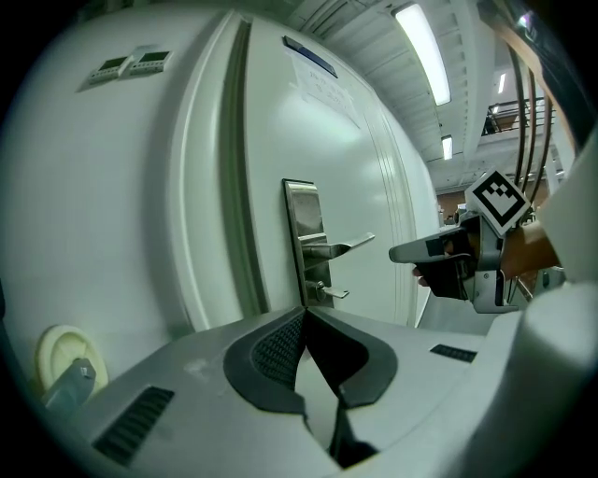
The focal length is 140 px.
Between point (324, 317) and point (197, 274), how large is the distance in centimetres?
16.4

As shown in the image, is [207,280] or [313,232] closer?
[207,280]

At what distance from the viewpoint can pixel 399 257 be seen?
170 mm

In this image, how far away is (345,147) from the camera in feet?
1.161

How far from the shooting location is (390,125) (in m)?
0.811

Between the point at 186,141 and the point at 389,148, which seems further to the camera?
the point at 389,148

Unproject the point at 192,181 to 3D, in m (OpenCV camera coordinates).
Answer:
(-0.148, -0.077, 0.154)

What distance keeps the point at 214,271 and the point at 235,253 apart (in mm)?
38

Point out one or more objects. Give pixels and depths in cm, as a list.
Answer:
- key (334,293): 24.3 cm

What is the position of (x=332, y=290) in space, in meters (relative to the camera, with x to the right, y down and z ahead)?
(0.055, 0.097, 0.249)

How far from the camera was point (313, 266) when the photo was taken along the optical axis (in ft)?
0.785

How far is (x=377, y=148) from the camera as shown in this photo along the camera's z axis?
53.1cm

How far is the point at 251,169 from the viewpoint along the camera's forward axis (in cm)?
19.2

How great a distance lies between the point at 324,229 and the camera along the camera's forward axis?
0.894ft

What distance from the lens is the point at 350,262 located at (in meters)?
0.321

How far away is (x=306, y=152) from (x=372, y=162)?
13.63 inches

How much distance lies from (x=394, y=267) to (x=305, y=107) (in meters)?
0.637
